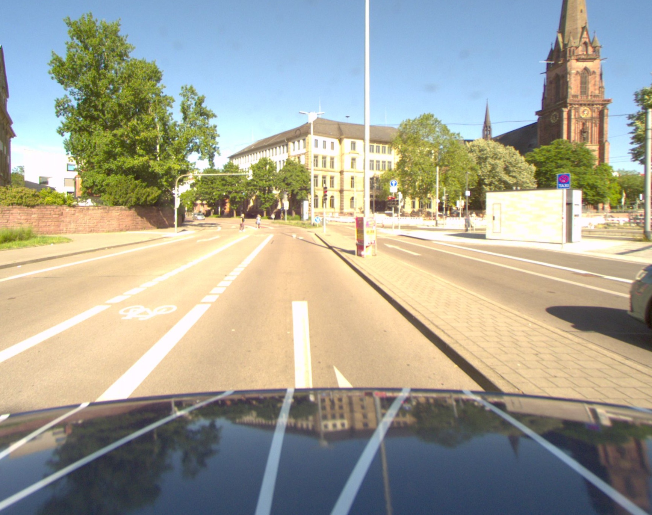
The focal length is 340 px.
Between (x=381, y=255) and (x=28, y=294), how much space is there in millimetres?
10812

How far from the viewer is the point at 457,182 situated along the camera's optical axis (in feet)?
206

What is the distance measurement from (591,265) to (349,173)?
70.2m

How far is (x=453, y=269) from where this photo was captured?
10.5m

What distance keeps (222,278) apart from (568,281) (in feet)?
29.0

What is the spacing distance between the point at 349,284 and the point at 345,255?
416cm

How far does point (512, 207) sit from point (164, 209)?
31442 millimetres

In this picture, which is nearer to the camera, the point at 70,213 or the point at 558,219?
the point at 558,219

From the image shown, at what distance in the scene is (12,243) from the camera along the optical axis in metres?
15.3

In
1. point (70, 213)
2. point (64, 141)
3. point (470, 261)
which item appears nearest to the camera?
point (470, 261)

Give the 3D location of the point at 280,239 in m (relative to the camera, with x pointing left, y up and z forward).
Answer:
(3.05, 1.20, 21.74)

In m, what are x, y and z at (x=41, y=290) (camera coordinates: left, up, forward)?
(6.85, -0.80, 7.68)

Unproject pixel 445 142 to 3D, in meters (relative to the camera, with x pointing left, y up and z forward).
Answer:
(-20.93, 20.48, 61.32)

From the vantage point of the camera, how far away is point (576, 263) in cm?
1249

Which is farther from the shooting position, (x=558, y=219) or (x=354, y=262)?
(x=558, y=219)

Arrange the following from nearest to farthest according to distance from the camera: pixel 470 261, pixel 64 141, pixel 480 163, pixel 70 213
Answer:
pixel 470 261 → pixel 70 213 → pixel 64 141 → pixel 480 163

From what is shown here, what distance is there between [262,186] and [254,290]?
7197 centimetres

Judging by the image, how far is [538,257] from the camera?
14.0 metres

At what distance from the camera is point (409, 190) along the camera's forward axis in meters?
74.2

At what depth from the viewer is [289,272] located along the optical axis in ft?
32.1

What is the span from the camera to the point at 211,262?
12066 mm

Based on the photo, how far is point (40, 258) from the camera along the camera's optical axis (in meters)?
12.3

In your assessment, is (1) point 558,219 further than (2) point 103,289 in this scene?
Yes
